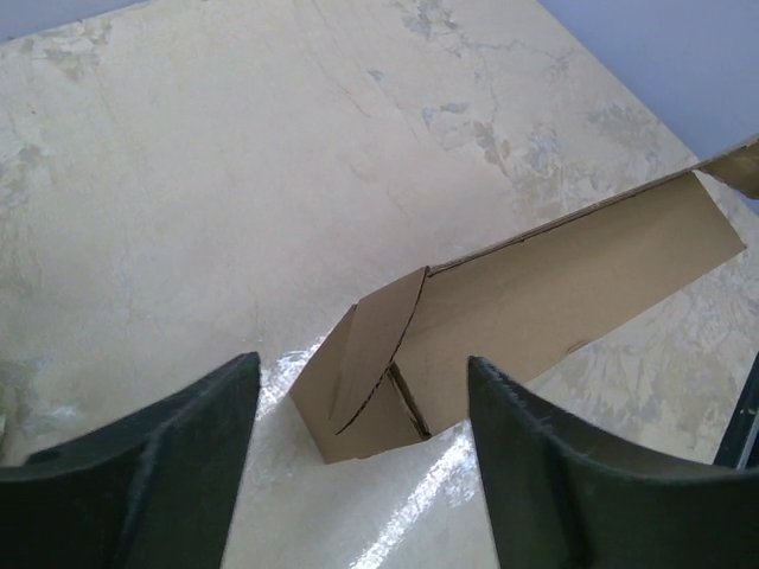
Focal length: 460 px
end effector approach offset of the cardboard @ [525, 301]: 0.058 m.
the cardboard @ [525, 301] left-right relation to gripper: Right.
